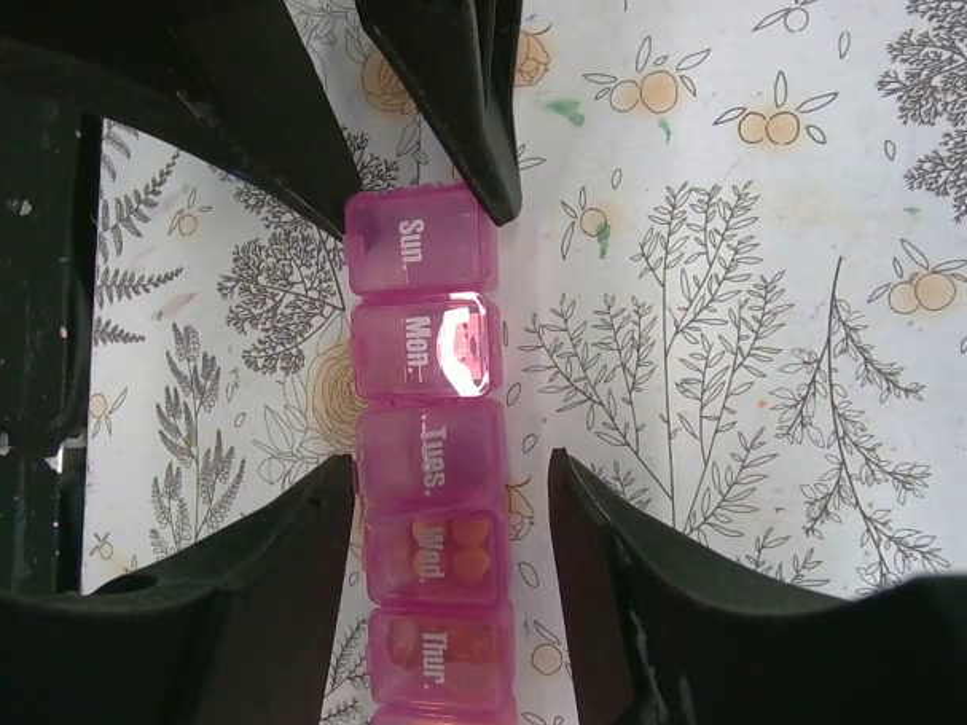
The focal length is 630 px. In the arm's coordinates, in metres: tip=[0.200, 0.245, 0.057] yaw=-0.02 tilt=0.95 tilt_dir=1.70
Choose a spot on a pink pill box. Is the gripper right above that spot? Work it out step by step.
Pink pill box: at (422, 238)
Spot straight below the gripper: (462, 466)
Error right in the image ≈ -0.010 m
Error up in the image ≈ 0.060 m
Image right, in the arm's axes = (cos(yaw), sin(yaw)) = (cos(-0.02), sin(-0.02)) = (1.000, -0.020)
Image up, in the arm's axes = (-sin(yaw), cos(yaw)) = (0.020, 1.000)
Move = error right × image right + error up × image up = -0.010 × (1.000, -0.020) + 0.060 × (0.020, 1.000) = (-0.009, 0.060) m
Goal = tip + move = (0.200, 0.245) + (-0.009, 0.060) = (0.191, 0.305) m
Length of the move = √((-0.009)² + 0.060²) = 0.061 m
Lined up (within 0.02 m)? 0.061 ≥ 0.02, so no
